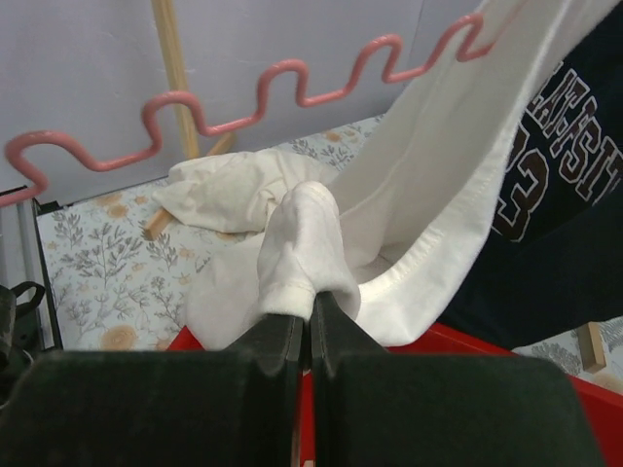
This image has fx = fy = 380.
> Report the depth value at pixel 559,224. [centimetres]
36.6 cm.
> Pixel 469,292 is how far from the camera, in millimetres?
395 mm or so.
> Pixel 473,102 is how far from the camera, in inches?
Looks like 8.0 in.
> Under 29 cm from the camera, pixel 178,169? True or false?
false
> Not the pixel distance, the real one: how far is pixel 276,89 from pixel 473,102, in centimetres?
Somewhere around 55.0 cm.
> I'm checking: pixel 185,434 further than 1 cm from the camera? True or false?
true
